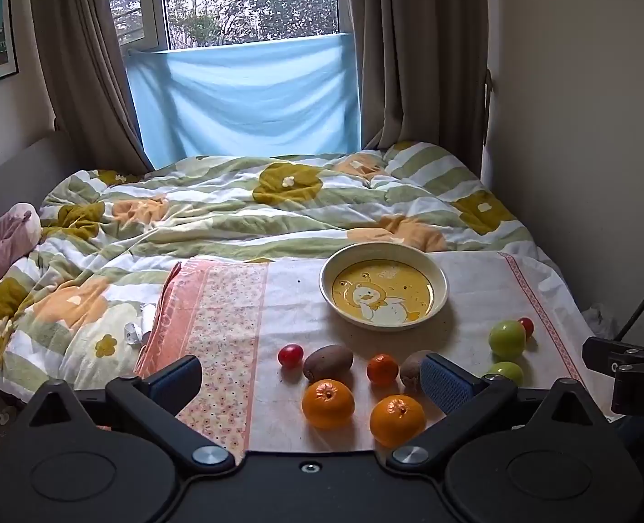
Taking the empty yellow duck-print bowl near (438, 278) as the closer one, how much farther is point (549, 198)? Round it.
about 21in
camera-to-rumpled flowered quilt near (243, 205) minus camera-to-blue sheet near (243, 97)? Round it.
about -15in
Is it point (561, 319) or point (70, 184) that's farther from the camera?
point (70, 184)
